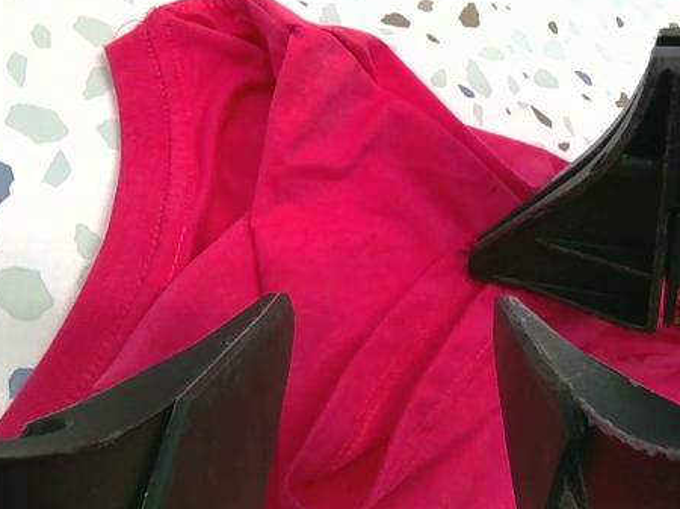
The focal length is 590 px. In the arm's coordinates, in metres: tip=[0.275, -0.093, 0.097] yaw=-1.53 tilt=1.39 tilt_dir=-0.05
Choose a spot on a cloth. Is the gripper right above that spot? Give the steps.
Cloth: pixel (295, 165)
Spot straight below the gripper: (302, 377)
Gap right in the image ≈ -0.014 m
Gap up in the image ≈ 0.079 m
Image right, in the arm's axes = (cos(yaw), sin(yaw)) = (cos(-1.53), sin(-1.53)) = (0.041, -0.999)
Image up, in the arm's axes = (-sin(yaw), cos(yaw)) = (0.999, 0.041)
Move = gap right * image right + gap up * image up = -0.014 * (0.041, -0.999) + 0.079 * (0.999, 0.041) = (0.078, 0.017) m
Goal = tip + move = (0.275, -0.093) + (0.078, 0.017) = (0.353, -0.076) m
Distance to move = sqrt(0.078^2 + 0.017^2) = 0.080 m
Lined up (within 0.02 m)? 0.080 >= 0.02, so no
